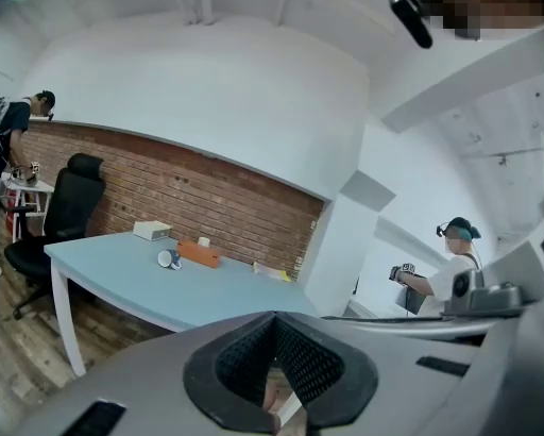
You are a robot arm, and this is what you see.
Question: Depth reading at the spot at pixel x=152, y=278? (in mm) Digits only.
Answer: 476

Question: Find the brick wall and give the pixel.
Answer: x=214, y=203

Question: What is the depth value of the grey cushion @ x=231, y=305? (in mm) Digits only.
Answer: Grey cushion not visible.

